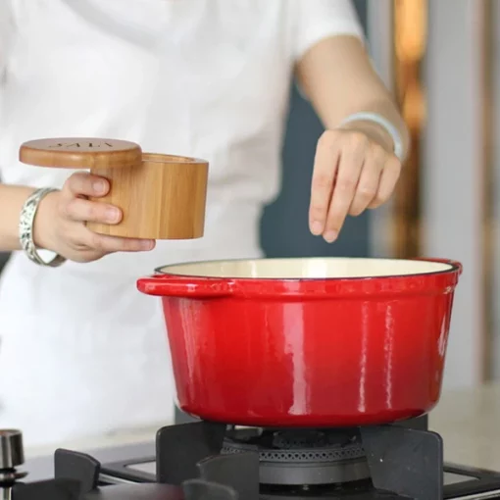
**Question:** More than 3000 millimetres between the camera and the silver bracelet at pixel (28, 228)? (yes/no)
**Answer:** No.

**Question:** Camera distance of the red cast iron pot at pixel (308, 337)?
**Answer:** Roughly 1149 millimetres.

**Question:** Is the separation between the round wooden lid at pixel (80, 153) and the camera under 640 millimetres? (yes/no)
**Answer:** No.

**Question:** what depth is the spot at pixel (130, 42) at
**Answer:** Roughly 1787 millimetres.

**Question:** Estimate the distance from the camera to the spot at pixel (221, 361).
**Answer:** Roughly 1174 millimetres.

**Question:** In this picture, how far from the camera is the spot at pixel (473, 413)?
**Answer:** Roughly 1504 millimetres.

**Question:** For the log: distance between the silver bracelet at pixel (28, 228) and the red cast iron pot at pixel (308, 337)?
**Answer:** Roughly 337 millimetres.

**Question:** Compute the depth of the spot at pixel (120, 182) in camera coordinates.
**Answer:** Roughly 1185 millimetres.

